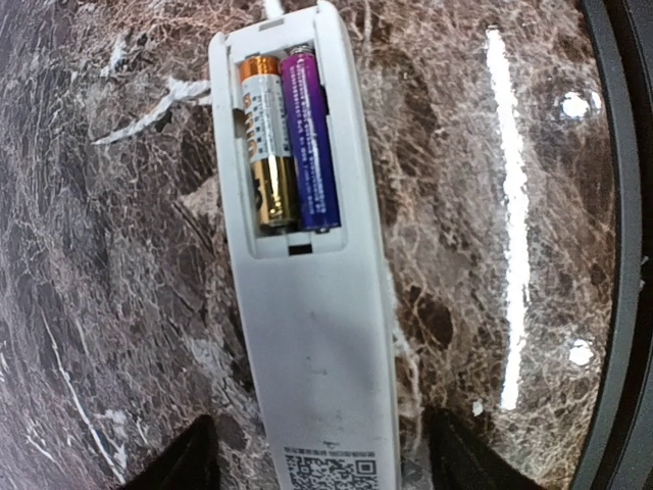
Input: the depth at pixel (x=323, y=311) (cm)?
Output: Estimated at 7.8 cm.
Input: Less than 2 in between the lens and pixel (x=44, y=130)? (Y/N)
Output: N
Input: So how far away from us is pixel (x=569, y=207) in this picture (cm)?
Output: That's 7.8 cm.
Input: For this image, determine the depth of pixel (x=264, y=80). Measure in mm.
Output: Somewhere near 77 mm.
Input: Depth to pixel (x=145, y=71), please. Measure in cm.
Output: Close to 10.9 cm.
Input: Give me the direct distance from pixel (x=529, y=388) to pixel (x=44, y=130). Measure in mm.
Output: About 227 mm.
